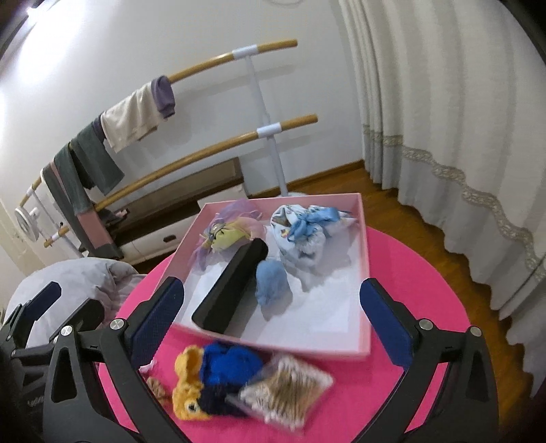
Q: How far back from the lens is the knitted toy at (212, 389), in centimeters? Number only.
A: 16.0
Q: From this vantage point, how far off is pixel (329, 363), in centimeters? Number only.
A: 19.3
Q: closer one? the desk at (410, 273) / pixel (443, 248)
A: desk at (410, 273)
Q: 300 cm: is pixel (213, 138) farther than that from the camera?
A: no
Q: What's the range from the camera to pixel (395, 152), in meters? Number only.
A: 1.212
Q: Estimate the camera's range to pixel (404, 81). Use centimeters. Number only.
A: 77.0
